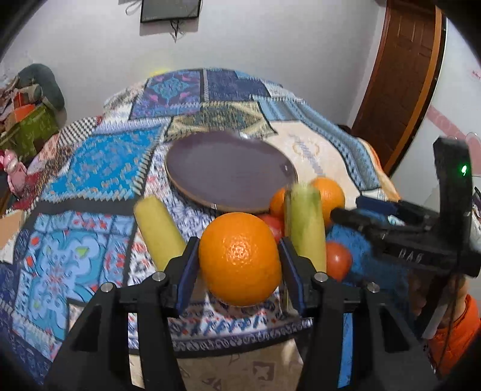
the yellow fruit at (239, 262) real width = 45 millimetres.
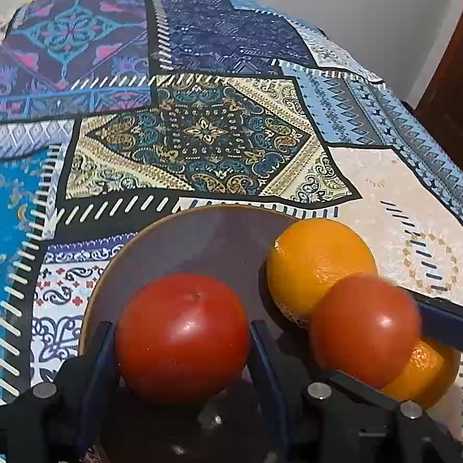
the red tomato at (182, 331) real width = 44 millimetres.
